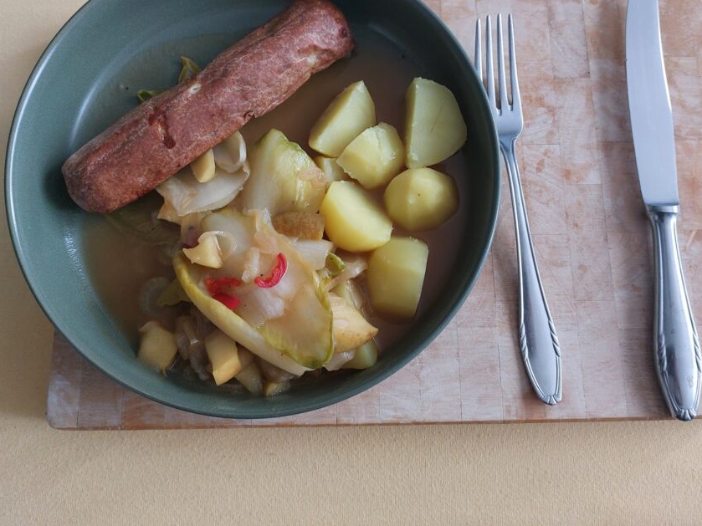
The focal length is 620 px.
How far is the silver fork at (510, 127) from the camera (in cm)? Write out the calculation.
Edge pixels: (490, 16), (547, 405)
Real span ≈ 20.4 cm
Span in the image = √((547 − 490)² + (405 − 16)²) = 393 px
Distance from the camera = focal length × real span / span in the image = 620 × 20.4 / 393 = 32.2 cm
